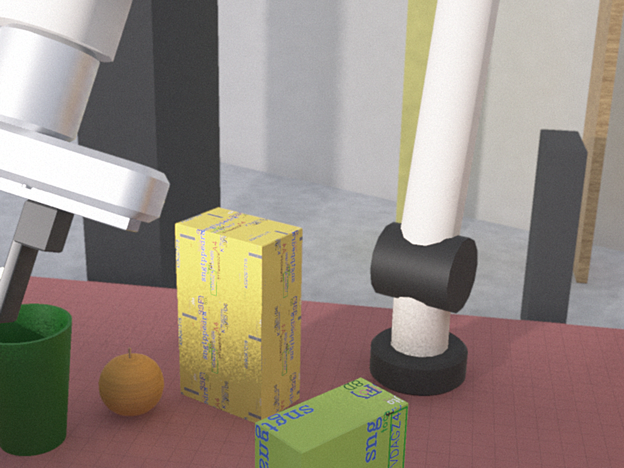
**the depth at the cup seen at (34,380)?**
about 0.764 meters

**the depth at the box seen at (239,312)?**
about 0.824 meters

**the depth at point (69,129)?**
about 0.426 meters

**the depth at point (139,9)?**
about 2.130 meters

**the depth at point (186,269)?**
about 0.848 meters

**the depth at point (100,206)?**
about 0.408 meters

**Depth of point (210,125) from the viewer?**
about 2.707 meters

